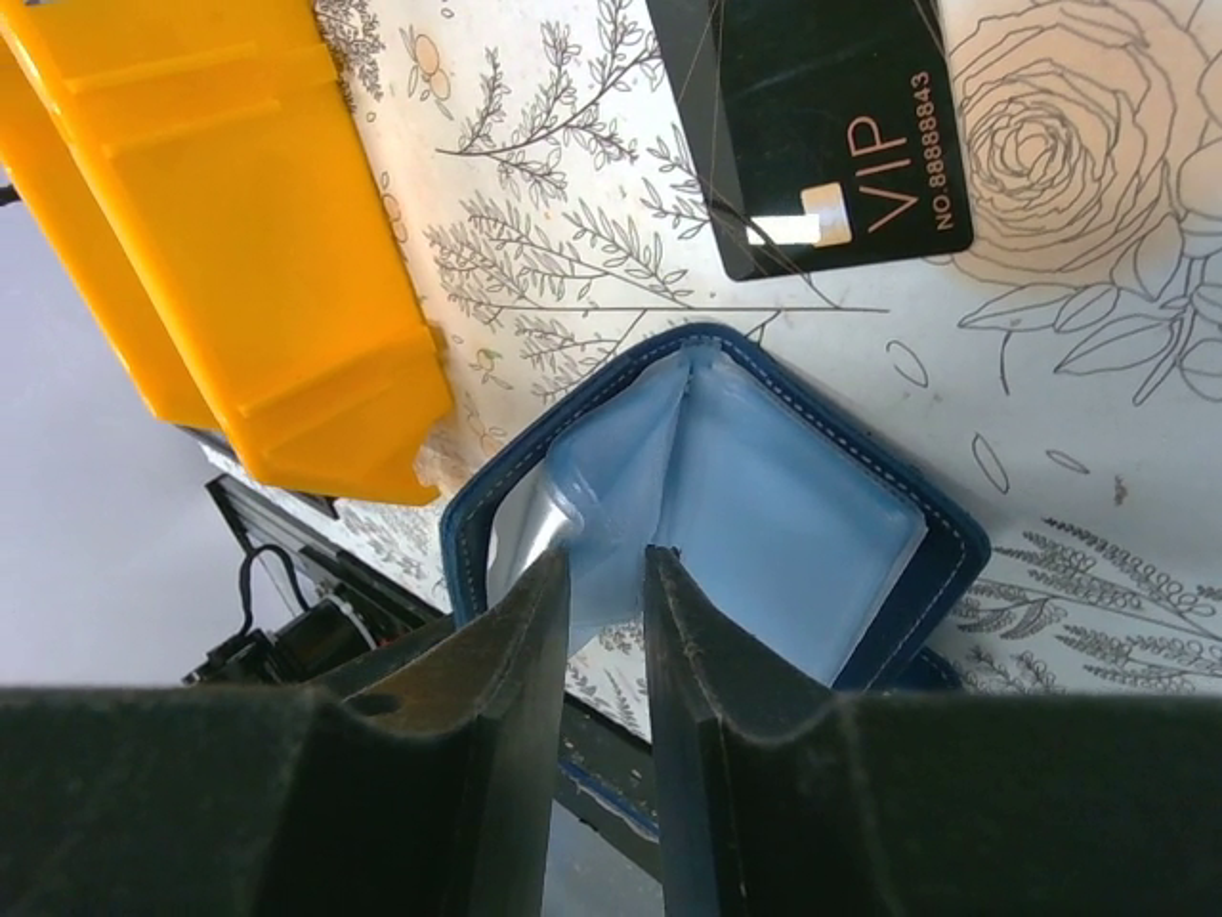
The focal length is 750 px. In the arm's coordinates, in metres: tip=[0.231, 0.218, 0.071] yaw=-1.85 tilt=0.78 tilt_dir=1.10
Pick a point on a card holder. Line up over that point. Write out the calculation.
Card holder: pixel (694, 449)
Spot straight below the gripper: (747, 455)
Gap right in the picture ≈ -0.010 m
Gap up in the picture ≈ -0.002 m
Picture right, in the arm's axes = (cos(yaw), sin(yaw)) = (cos(-1.85), sin(-1.85)) = (-0.276, -0.961)
Picture up, in the arm's axes = (-sin(yaw), cos(yaw)) = (0.961, -0.276)
Move = gap right · picture right + gap up · picture up = -0.010 · (-0.276, -0.961) + (-0.002) · (0.961, -0.276) = (0.001, 0.010) m
Target = tip + move = (0.231, 0.218) + (0.001, 0.010) = (0.232, 0.228) m
Length of the move = √(0.001² + 0.010²) = 0.010 m
Lined up before moving (within 0.02 m)? 0.010 < 0.02, so yes
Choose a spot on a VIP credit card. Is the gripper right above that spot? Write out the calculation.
VIP credit card: pixel (816, 106)
Spot straight below the gripper: (747, 455)
Gap right in the picture ≈ -0.002 m
Gap up in the picture ≈ 0.074 m
Picture right, in the arm's axes = (cos(yaw), sin(yaw)) = (cos(-1.85), sin(-1.85)) = (-0.276, -0.961)
Picture up, in the arm's axes = (-sin(yaw), cos(yaw)) = (0.961, -0.276)
Move = gap right · picture right + gap up · picture up = -0.002 · (-0.276, -0.961) + 0.074 · (0.961, -0.276) = (0.072, -0.019) m
Target = tip + move = (0.231, 0.218) + (0.072, -0.019) = (0.303, 0.199) m
Length of the move = √(0.072² + (-0.019)²) = 0.074 m
Lined up (within 0.02 m)? 0.074 ≥ 0.02, so no
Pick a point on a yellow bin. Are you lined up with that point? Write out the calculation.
Yellow bin: pixel (201, 119)
Spot straight below the gripper: (747, 455)
Gap right in the picture ≈ -0.156 m
Gap up in the picture ≈ 0.051 m
Picture right, in the arm's axes = (cos(yaw), sin(yaw)) = (cos(-1.85), sin(-1.85)) = (-0.276, -0.961)
Picture up, in the arm's axes = (-sin(yaw), cos(yaw)) = (0.961, -0.276)
Move = gap right · picture right + gap up · picture up = -0.156 · (-0.276, -0.961) + 0.051 · (0.961, -0.276) = (0.092, 0.136) m
Target = tip + move = (0.231, 0.218) + (0.092, 0.136) = (0.323, 0.354) m
Length of the move = √(0.092² + 0.136²) = 0.164 m
Lined up (within 0.02 m)? 0.164 ≥ 0.02, so no
